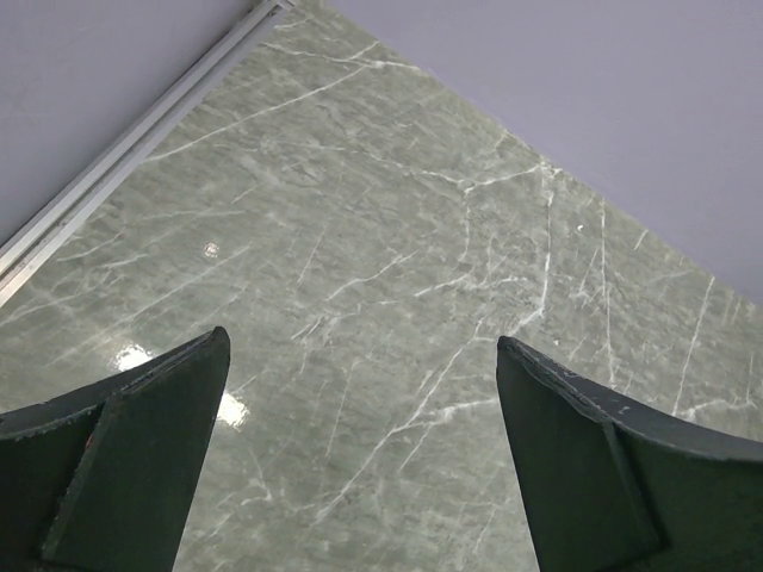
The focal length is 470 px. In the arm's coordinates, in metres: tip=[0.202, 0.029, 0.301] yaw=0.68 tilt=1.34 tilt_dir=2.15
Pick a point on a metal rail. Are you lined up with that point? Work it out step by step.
Metal rail: pixel (132, 148)
Spot straight below the gripper: (232, 443)
Error right in the picture ≈ -0.137 m
Error up in the picture ≈ 0.270 m
Picture right, in the arm's axes = (cos(yaw), sin(yaw)) = (cos(0.68), sin(0.68)) = (0.778, 0.629)
Picture up, in the arm's axes = (-sin(yaw), cos(yaw)) = (-0.629, 0.778)
Move = error right × picture right + error up × picture up = -0.137 × (0.778, 0.629) + 0.270 × (-0.629, 0.778) = (-0.276, 0.124) m
Goal = tip + move = (0.202, 0.029) + (-0.276, 0.124) = (-0.074, 0.153) m
Distance to move = √((-0.276)² + 0.124²) = 0.303 m
Lined up (within 0.02 m)? 0.303 ≥ 0.02, so no
